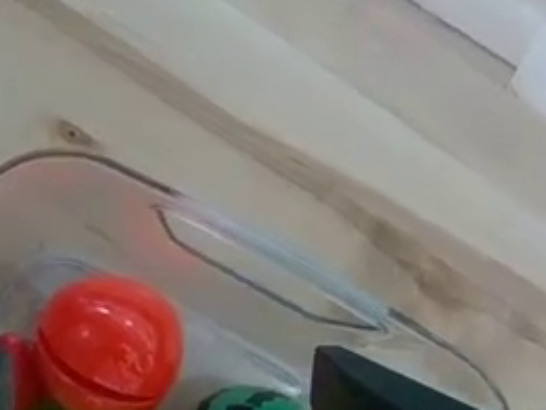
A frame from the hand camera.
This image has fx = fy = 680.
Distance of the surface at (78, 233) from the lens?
The range from the camera to the surface at (78, 233) is 0.277 metres.
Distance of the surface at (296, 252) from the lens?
The range from the camera to the surface at (296, 252) is 0.307 metres.
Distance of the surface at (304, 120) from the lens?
The range from the camera to the surface at (304, 120) is 0.320 metres.
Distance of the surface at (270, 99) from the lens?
The range from the camera to the surface at (270, 99) is 0.317 metres.
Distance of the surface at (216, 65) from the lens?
The range from the camera to the surface at (216, 65) is 0.312 metres.
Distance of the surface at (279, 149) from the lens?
The range from the camera to the surface at (279, 149) is 0.314 metres.
